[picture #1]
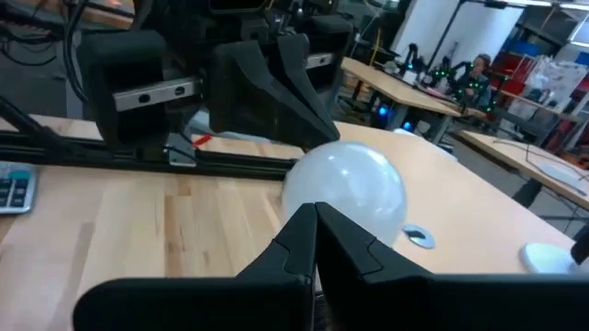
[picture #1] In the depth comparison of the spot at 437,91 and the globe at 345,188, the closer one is the globe at 345,188.
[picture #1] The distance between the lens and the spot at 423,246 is two feet.
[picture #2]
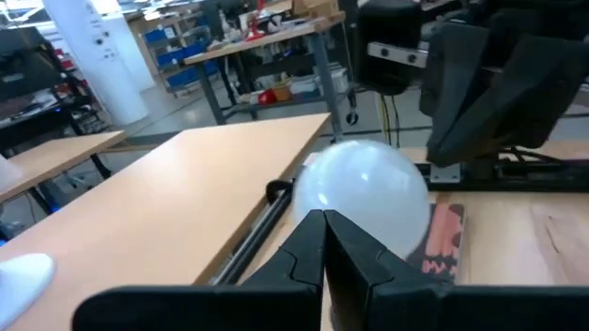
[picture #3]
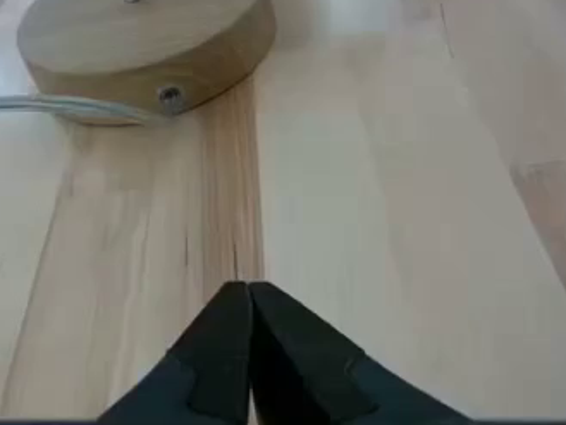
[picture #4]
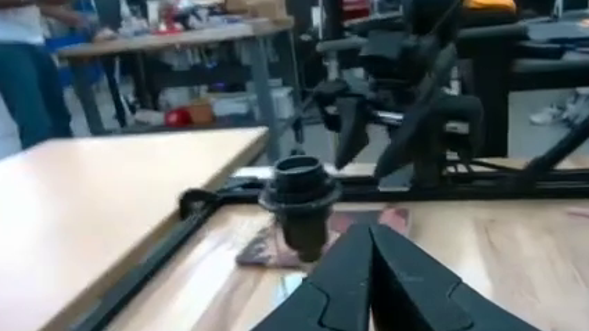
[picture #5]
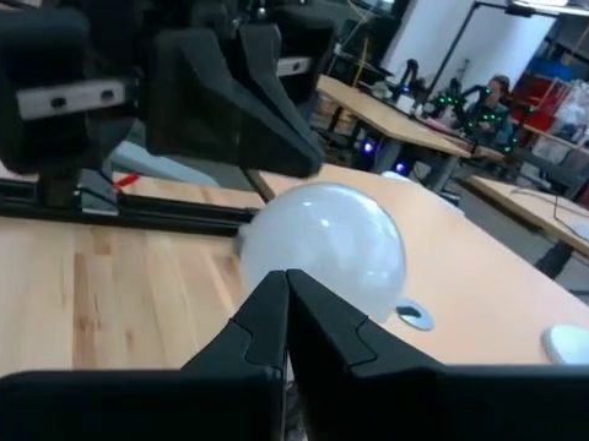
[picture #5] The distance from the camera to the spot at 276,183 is three feet.
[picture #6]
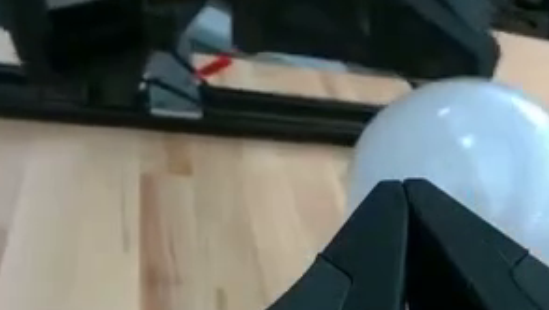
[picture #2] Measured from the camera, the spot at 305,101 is eight feet away.
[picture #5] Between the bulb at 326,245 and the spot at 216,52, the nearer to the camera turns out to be the bulb at 326,245.
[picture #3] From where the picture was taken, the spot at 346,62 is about one foot away.
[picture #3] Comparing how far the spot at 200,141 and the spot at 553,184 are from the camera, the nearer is the spot at 553,184.
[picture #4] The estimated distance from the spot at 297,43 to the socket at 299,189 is ten feet.
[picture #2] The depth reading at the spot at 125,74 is sixteen feet.
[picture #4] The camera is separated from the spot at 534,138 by ten feet.
